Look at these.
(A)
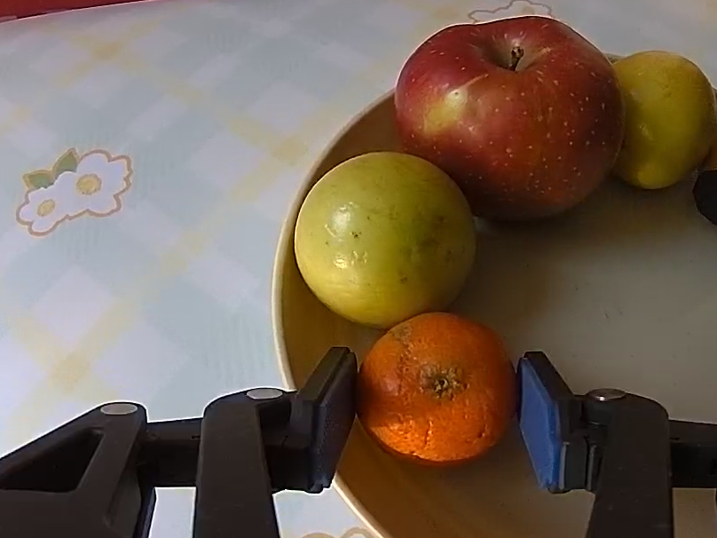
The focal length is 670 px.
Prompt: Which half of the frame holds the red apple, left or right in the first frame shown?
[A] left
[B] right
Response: [B]

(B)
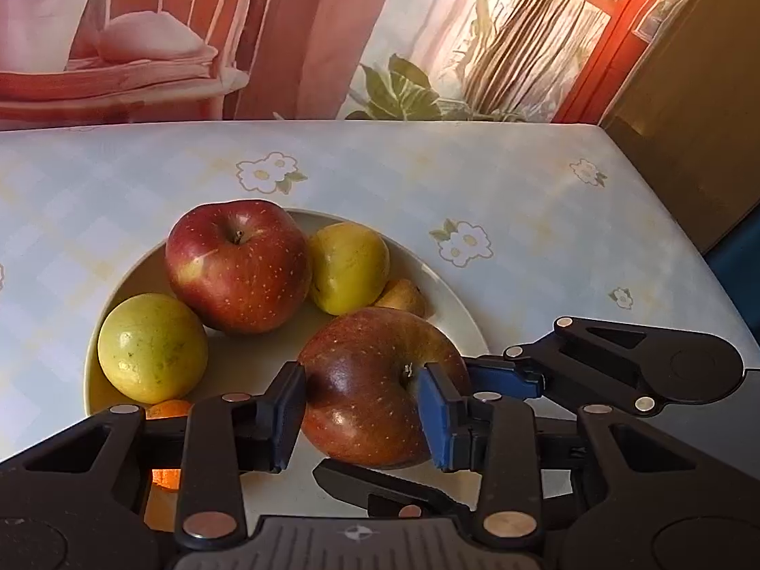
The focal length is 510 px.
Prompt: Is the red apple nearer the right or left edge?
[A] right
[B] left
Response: [B]

